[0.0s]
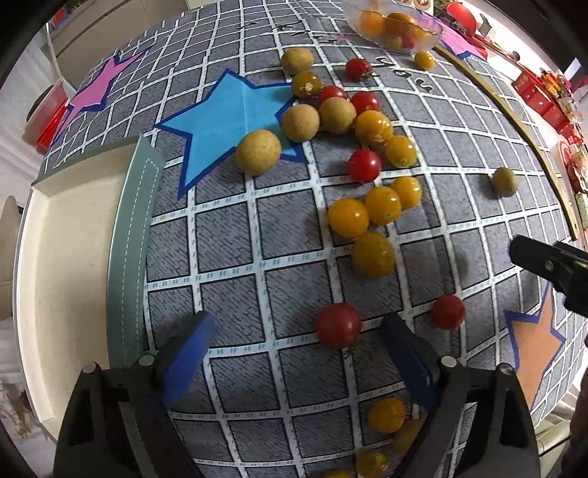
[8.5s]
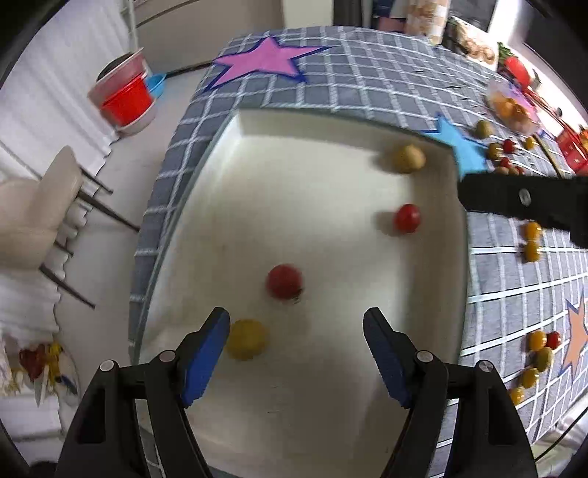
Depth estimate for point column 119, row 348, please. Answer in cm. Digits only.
67.2
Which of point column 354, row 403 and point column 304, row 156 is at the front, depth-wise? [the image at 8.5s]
point column 354, row 403
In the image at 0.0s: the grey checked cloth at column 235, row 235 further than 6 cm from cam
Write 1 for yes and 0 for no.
1
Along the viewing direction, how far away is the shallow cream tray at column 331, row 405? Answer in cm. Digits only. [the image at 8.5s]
12.9
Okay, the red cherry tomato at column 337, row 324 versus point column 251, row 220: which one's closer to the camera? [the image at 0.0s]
red cherry tomato at column 337, row 324
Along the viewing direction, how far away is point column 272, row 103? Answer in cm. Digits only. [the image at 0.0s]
13.5
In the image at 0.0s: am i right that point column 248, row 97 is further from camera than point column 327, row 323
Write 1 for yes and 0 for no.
1
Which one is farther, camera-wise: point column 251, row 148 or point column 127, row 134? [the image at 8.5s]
point column 127, row 134
